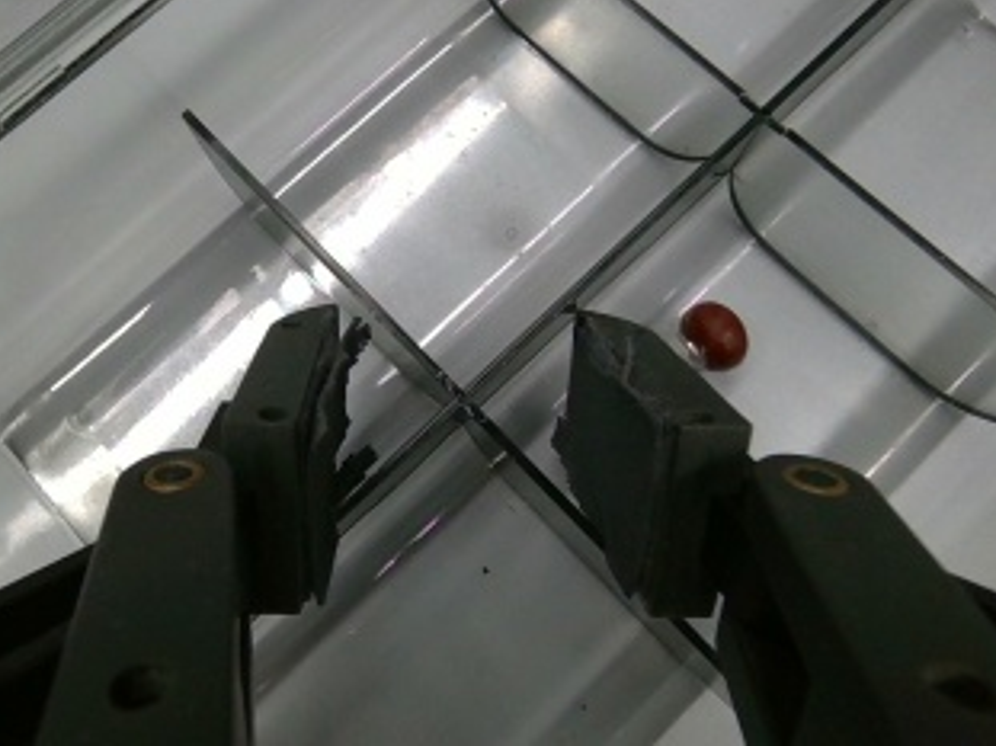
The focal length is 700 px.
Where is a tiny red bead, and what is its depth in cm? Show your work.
Position in the image: (709, 324)
Edge pixels: (689, 309), (739, 359)
Size in pixels = √((739 - 689)² + (359 - 309)²) = 71 px
True size ≈ 1.0 cm
Depth = focal length · true size / size in pixels = 700 · 1.0 / 71 = 9.9 cm
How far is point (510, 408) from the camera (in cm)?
11.4
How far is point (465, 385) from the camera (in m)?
0.116
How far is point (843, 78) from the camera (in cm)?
12.4
